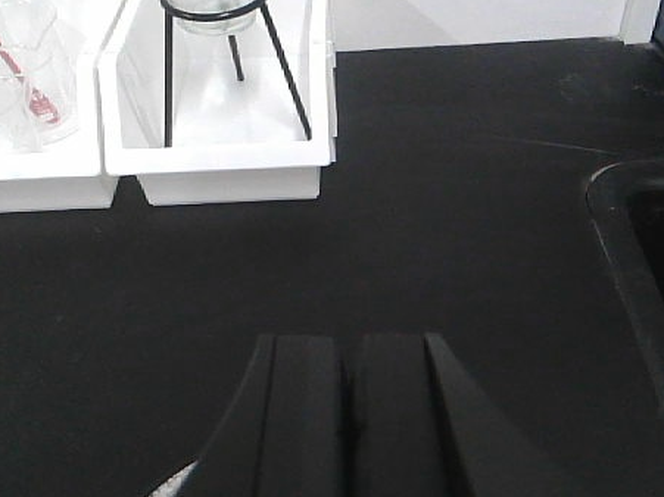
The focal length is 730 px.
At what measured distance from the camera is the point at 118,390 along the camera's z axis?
17.65 inches

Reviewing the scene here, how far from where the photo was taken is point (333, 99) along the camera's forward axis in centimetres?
52.6

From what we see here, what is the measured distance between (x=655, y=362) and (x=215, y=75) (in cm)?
43.3

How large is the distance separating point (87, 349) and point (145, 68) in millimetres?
214

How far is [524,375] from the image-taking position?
1.424 ft

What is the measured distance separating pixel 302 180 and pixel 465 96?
0.19 meters

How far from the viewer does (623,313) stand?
45.9 cm

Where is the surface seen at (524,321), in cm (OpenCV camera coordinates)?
(12.1, 4.6, 46.1)

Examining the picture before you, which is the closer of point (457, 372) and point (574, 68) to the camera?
point (457, 372)

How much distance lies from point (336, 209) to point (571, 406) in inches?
8.46

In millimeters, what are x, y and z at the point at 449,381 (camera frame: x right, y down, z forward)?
(16, 18, 101)

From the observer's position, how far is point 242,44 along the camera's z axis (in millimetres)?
648

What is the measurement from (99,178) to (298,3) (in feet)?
0.81

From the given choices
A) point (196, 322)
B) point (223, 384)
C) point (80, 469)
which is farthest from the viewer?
point (196, 322)

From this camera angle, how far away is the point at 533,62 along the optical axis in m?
0.66

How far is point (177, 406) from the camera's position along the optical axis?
0.44m

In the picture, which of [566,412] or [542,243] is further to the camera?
[542,243]

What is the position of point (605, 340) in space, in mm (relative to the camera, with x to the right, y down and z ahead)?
(166, 56, 447)

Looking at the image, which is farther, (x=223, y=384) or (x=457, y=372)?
(x=223, y=384)

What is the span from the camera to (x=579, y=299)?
1.540 feet

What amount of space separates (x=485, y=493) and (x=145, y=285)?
1.477 ft

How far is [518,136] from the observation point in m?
0.59

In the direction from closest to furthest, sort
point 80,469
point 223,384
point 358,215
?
point 80,469 → point 223,384 → point 358,215
